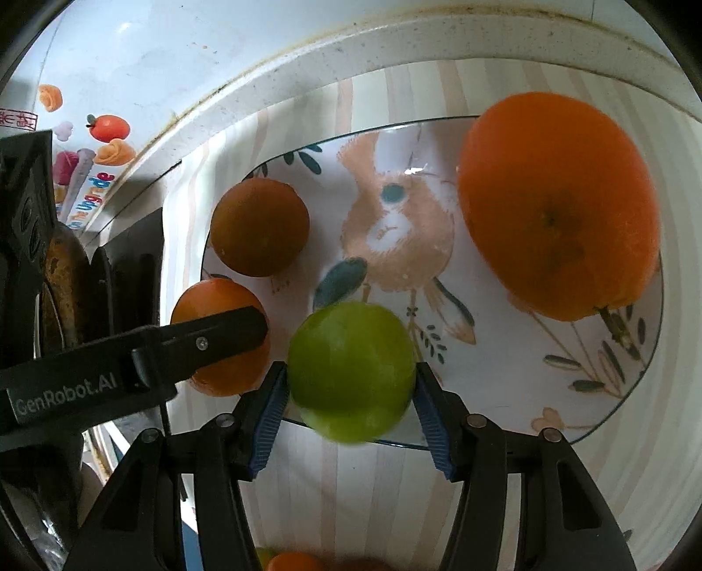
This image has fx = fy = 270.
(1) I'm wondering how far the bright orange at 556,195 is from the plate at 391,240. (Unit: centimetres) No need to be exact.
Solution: Approx. 9 centimetres
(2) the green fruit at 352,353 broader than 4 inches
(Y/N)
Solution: N
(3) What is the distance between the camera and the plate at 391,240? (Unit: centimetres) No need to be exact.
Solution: Approx. 14 centimetres
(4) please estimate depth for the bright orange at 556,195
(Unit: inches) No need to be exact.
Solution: Approx. 2 inches
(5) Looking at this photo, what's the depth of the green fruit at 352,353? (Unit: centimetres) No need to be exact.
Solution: Approx. 9 centimetres
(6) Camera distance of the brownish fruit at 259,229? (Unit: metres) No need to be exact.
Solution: Approx. 0.12 metres
